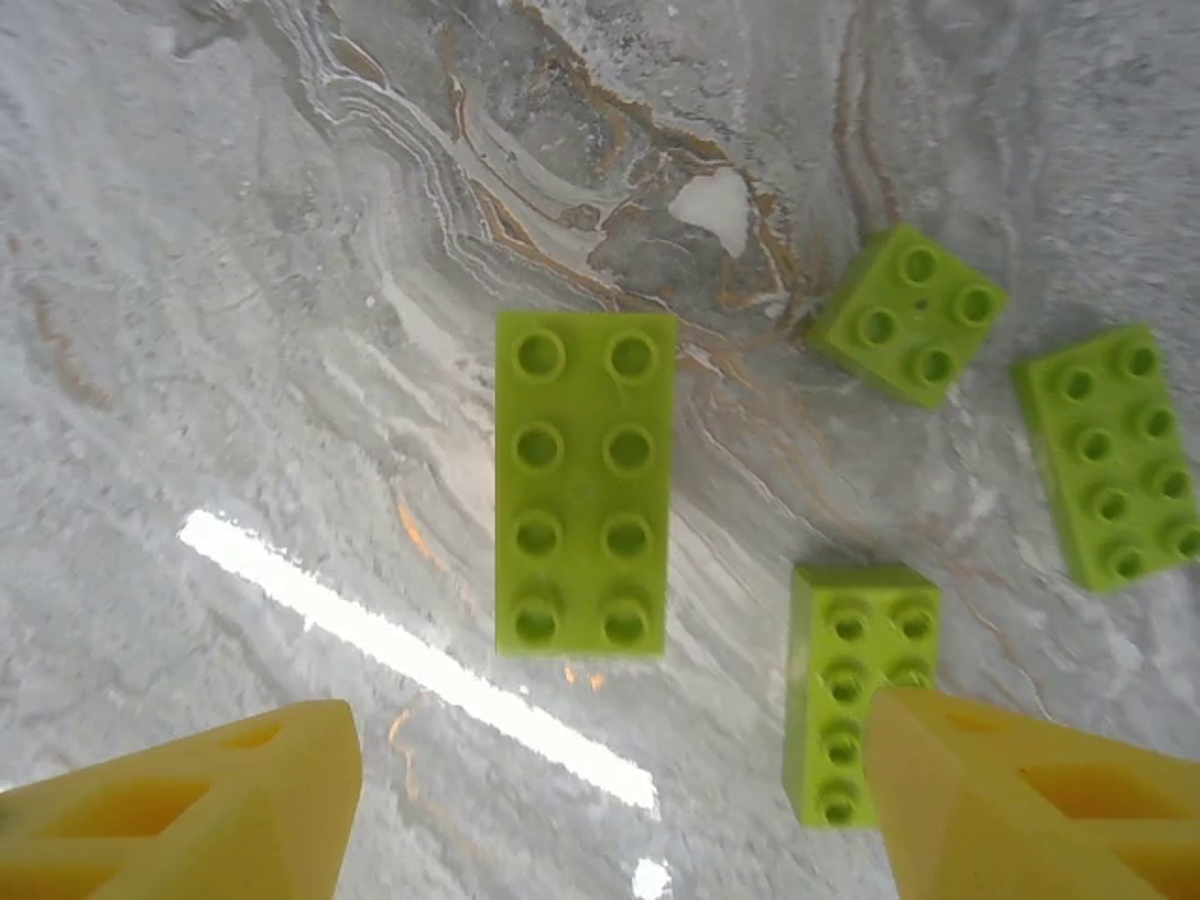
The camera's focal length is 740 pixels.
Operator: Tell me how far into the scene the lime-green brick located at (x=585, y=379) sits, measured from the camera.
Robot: 5.0 inches.
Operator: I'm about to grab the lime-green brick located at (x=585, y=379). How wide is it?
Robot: 1.2 inches.
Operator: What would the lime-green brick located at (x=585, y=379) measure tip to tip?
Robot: 2.4 inches.
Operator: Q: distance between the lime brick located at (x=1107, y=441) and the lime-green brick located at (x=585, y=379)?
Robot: 5.4 inches.
